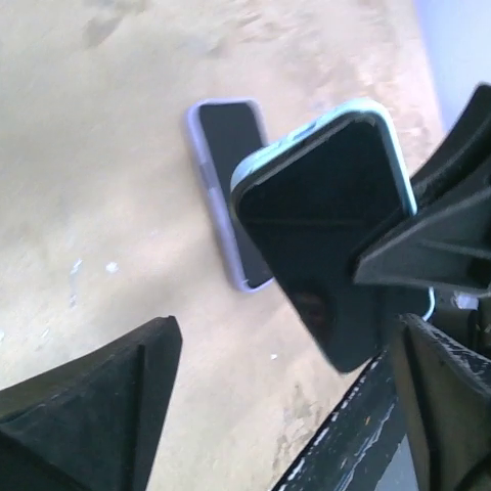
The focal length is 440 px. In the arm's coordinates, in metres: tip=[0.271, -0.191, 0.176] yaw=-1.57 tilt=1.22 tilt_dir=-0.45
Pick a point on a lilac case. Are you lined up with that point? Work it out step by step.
Lilac case: pixel (217, 204)
Where the gripper would land if lowered vertically: (73, 324)
Gap right in the picture ≈ 0.093 m
Gap up in the picture ≈ 0.091 m
Picture right, in the arm's axes = (cos(yaw), sin(yaw)) = (cos(-1.57), sin(-1.57)) = (0.001, -1.000)
Picture up, in the arm's axes = (-sin(yaw), cos(yaw)) = (1.000, 0.001)
Move = gap right × picture right + gap up × picture up = 0.093 × (0.001, -1.000) + 0.091 × (1.000, 0.001) = (0.091, -0.093) m
New position = tip + move = (0.271, -0.191) + (0.091, -0.093) = (0.362, -0.284) m
Distance to move = √(0.091² + (-0.093)²) = 0.130 m
Lined up (within 0.02 m)? 0.130 ≥ 0.02, so no
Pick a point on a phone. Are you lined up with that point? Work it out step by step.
Phone: pixel (322, 196)
Where the gripper would land if lowered vertically: (73, 324)
Gap right in the picture ≈ 0.035 m
Gap up in the picture ≈ 0.055 m
Picture right, in the arm's axes = (cos(yaw), sin(yaw)) = (cos(-1.57), sin(-1.57)) = (0.001, -1.000)
Picture up, in the arm's axes = (-sin(yaw), cos(yaw)) = (1.000, 0.001)
Move = gap right × picture right + gap up × picture up = 0.035 × (0.001, -1.000) + 0.055 × (1.000, 0.001) = (0.055, -0.035) m
New position = tip + move = (0.271, -0.191) + (0.055, -0.035) = (0.326, -0.226) m
Distance to move = √(0.055² + (-0.035)²) = 0.065 m
Lined up (within 0.02 m)? 0.065 ≥ 0.02, so no
